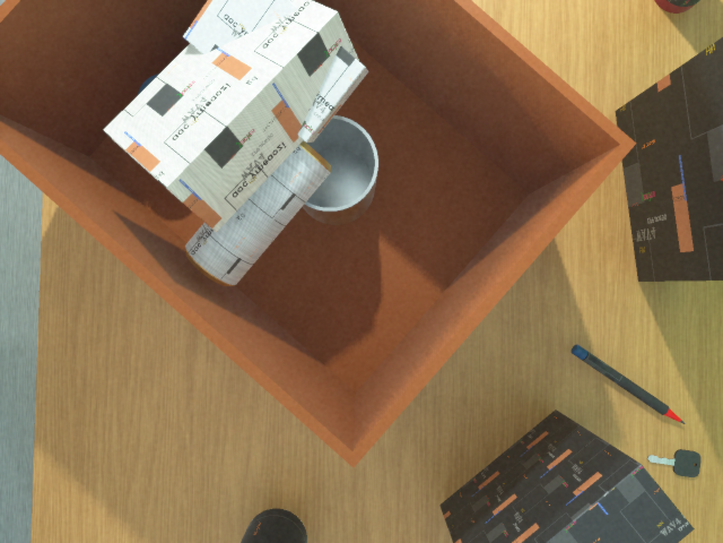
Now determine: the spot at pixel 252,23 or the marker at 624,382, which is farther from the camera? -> marker at 624,382
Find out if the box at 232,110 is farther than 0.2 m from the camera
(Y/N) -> Y
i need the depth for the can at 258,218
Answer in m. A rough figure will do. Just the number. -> 0.45
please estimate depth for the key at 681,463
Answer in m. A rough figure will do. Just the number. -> 0.61
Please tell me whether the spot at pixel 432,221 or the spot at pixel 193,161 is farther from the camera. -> spot at pixel 432,221
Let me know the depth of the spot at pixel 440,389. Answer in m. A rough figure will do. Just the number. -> 0.61
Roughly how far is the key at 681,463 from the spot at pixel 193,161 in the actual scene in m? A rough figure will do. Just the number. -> 0.58
